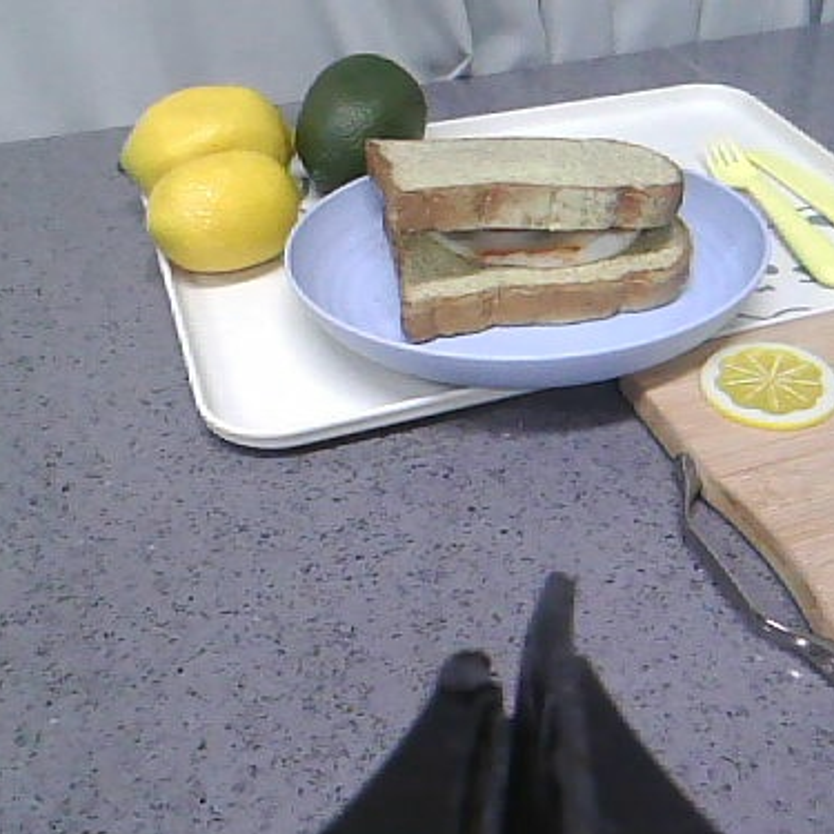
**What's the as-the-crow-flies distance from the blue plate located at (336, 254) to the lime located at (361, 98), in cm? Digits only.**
10

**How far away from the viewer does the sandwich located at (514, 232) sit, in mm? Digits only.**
484

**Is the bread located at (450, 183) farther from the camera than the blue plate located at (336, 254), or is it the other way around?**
blue plate

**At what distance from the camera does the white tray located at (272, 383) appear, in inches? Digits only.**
19

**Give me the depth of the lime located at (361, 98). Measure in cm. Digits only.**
58

